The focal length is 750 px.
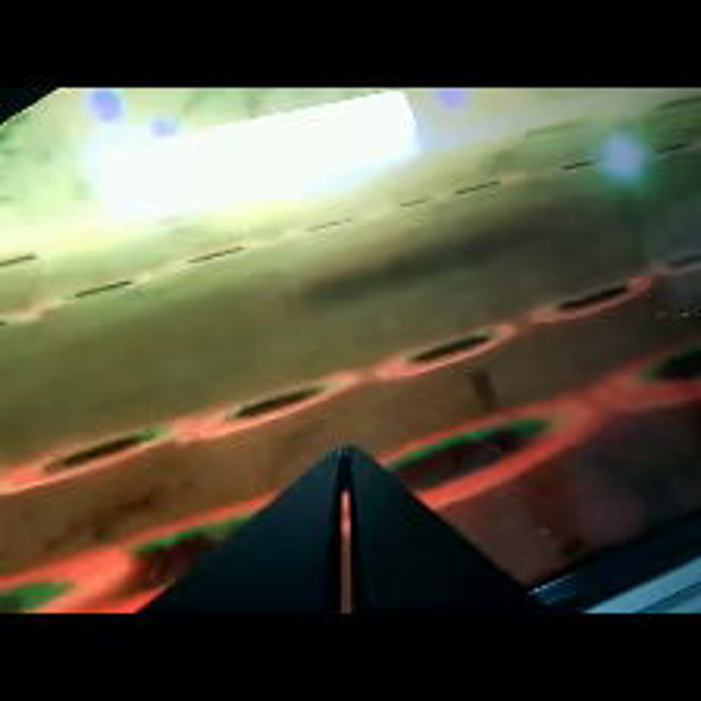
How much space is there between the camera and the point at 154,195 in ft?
1.417

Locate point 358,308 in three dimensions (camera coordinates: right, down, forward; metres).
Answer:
(0.019, -0.032, 0.456)

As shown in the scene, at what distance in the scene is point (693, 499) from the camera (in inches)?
19.72

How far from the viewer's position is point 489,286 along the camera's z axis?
482 mm

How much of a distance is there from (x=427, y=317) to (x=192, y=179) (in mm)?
164

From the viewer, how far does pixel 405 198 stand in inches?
18.69

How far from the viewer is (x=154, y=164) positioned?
43.3 cm

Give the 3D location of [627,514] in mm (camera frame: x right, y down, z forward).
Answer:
(194, 99, 486)

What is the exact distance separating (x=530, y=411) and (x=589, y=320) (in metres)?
0.076

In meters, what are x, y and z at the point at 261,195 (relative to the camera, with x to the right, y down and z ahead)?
(-0.039, -0.099, 0.449)

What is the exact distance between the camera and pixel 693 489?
1.646ft

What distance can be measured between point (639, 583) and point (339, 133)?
345 mm

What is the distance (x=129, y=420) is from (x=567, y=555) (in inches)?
11.05

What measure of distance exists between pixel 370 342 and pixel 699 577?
269 millimetres

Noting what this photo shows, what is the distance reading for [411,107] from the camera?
1.579 ft

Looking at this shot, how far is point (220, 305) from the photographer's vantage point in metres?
0.436

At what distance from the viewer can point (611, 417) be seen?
19.38 inches

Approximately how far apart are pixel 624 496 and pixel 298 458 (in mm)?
218
